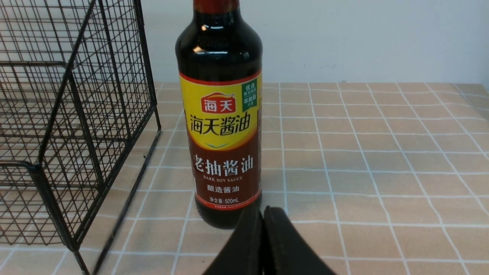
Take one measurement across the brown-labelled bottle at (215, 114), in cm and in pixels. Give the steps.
True size ≈ 6.1 cm
Opposite edges: (184, 114), (261, 114)
Apparent size = 261 − 184 = 77 px
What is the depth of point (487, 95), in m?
0.57
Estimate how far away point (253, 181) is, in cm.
31.5
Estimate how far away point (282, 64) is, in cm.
60.9
